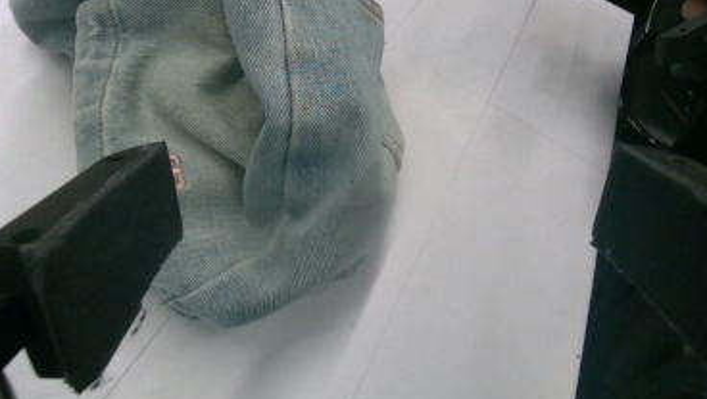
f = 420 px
Give me the direct distance from pixel (609, 146) to pixel (269, 8). Measure in m. 0.31
Pixel (246, 108) from pixel (646, 217), distance in m? 0.15
Which object lies further away from the lens, pixel (423, 215) or pixel (609, 146)? pixel (609, 146)
How far is pixel (423, 215) located from pixel (606, 131) in m? 0.20
In this picture, how far from the camera is pixel (410, 188) in m? 0.26
Compute the depth of pixel (269, 8) in camera coordinates. Measure in m. 0.14
Can you tell how far pixel (646, 217) is from the camera in m? 0.08
